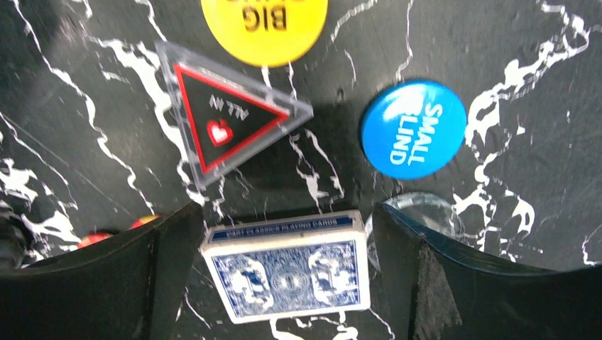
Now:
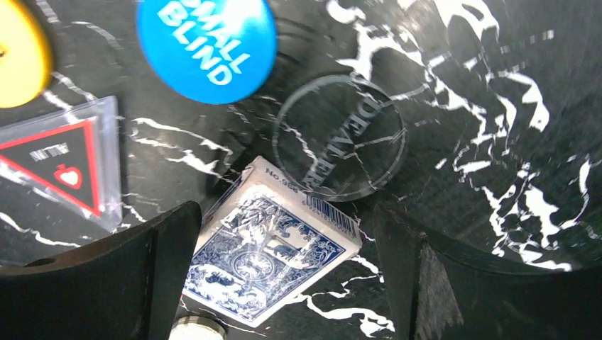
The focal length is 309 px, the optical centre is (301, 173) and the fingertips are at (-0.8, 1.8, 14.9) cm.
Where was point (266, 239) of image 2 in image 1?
[321, 270]
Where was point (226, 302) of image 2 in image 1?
[237, 294]
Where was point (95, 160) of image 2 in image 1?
[255, 139]
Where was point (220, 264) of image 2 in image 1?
[268, 268]
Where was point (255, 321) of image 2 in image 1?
[239, 319]
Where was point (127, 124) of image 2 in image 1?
[299, 129]
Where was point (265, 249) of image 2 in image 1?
[312, 276]
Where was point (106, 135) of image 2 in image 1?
[282, 131]
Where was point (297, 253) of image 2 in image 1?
[329, 290]
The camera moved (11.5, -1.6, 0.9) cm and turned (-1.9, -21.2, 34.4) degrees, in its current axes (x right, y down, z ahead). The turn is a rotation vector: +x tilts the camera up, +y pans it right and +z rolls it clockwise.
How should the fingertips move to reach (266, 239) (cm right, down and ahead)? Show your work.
Same point in image 1: (321, 270)
Lens distortion: small
With the camera's turn undone = (321, 270) rotated by (1.9, 21.2, -34.4) degrees = (494, 203)
Parallax in x = 494 − 266 = 228 px
Pixels from centre = 494 − 301 = 193 px
Depth = (focal length × move right − pixels from centre × move ahead) / parallax = (309 × 11.5 − 193 × 0.9) / 228 = (3553.5 − 173.7) / 228 = 3379.8 / 228 = 14.8 cm
Right of the camera = (x − centre x) × depth / focal length = (266 − 301) × 14.8 / 309 = -1.7 cm
Down from the camera = (y − centre y) × depth / focal length = (239 − 173) × 14.8 / 309 = 3.2 cm
From the fingertips = (right, down, depth) − fingertips = (-1.7, 3.2, 14.8) − (-0.8, 1.8, 14.9) = (-0.9, 1.4, -0.1) cm
Would the fingertips close on that exact spot? yes
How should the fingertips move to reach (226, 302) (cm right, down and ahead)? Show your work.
Same point in image 1: (237, 294)
Lens distortion: small
With the camera's turn undone = (237, 294) rotated by (1.9, 21.2, -34.4) degrees = (425, 268)
Parallax in x = 425 − 226 = 199 px
Pixels from centre = 425 − 301 = 124 px
Depth = (focal length × move right − pixels from centre × move ahead) / parallax = (309 × 11.5 − 124 × 0.9) / 199 = (3553.5 − 111.6) / 199 = 3441.9 / 199 = 17.3 cm
Right of the camera = (x − centre x) × depth / focal length = (226 − 301) × 17.3 / 309 = -4.2 cm
Down from the camera = (y − centre y) × depth / focal length = (302 − 173) × 17.3 / 309 = 7.2 cm
From the fingertips = (right, down, depth) − fingertips = (-4.2, 7.2, 17.3) − (-0.8, 1.8, 14.9) = (-3.4, 5.4, 2.4) cm
Would the fingertips close on that exact spot? no
